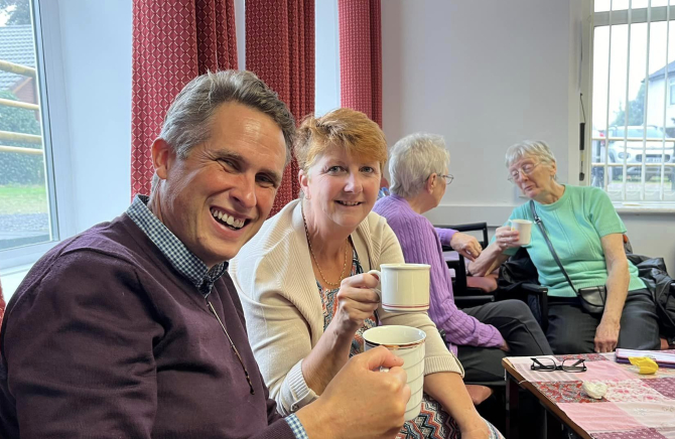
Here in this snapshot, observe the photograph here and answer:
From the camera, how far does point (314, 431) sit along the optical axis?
0.74m

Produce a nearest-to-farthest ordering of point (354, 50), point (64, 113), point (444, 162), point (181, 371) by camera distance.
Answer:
point (181, 371) → point (64, 113) → point (444, 162) → point (354, 50)

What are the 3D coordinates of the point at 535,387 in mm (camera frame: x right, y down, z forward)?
(545, 462, 1389)

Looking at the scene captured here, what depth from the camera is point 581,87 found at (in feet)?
13.9

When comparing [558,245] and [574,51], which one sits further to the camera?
[574,51]

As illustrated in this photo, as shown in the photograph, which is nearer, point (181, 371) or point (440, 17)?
point (181, 371)

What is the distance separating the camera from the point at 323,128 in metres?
1.57

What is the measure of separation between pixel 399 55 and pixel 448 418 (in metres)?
3.61

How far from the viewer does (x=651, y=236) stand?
4.01 m

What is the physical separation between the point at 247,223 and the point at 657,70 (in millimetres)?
4393

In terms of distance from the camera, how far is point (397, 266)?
3.54 ft

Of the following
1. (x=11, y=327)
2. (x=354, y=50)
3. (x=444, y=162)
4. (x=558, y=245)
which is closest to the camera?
(x=11, y=327)

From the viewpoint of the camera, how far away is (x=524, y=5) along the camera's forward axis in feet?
13.4

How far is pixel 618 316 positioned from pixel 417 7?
3.02 metres

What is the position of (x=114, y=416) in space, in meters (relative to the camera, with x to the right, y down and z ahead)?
(-0.28, 0.24, 0.62)

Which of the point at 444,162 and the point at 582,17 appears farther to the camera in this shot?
the point at 582,17

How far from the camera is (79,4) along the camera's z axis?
5.45ft

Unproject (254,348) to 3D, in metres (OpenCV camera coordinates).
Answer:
(-0.22, 0.34, 1.31)

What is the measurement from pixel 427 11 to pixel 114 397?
430 centimetres

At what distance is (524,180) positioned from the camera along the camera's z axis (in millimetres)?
2852

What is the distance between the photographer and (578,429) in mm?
1170

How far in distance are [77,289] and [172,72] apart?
955 mm

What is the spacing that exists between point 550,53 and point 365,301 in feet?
12.2
